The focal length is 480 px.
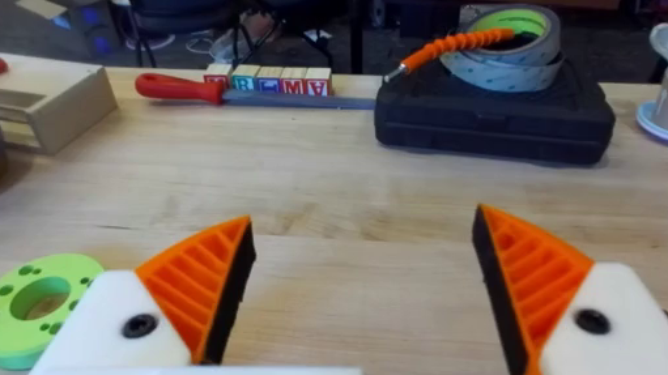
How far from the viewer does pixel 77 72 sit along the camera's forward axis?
0.553m

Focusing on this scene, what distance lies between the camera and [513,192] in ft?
1.464

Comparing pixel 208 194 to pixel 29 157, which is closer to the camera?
pixel 208 194

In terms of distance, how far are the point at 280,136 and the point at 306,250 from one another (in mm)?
178

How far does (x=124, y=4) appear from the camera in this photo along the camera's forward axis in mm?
2879

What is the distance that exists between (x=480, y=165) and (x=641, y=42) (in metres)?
2.755

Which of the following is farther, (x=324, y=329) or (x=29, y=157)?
(x=29, y=157)

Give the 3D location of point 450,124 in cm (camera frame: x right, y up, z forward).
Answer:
(11.6, 6.3, 47.3)

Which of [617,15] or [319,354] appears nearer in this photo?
[319,354]

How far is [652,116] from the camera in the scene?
51.2 cm

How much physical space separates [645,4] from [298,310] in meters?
3.448

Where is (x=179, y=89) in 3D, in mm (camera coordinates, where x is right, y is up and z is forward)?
(-185, 118, 583)

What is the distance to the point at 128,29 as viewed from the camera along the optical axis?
119.38 inches

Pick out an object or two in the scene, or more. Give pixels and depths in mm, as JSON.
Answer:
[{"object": "black case", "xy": [492, 113], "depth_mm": 456}, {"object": "lime-green disc", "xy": [30, 306], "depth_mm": 353}]

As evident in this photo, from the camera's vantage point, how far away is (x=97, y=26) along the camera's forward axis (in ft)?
9.654

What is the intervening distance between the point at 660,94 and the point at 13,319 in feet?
2.025

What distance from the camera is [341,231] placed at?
41.2 centimetres

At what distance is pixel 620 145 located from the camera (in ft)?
1.644
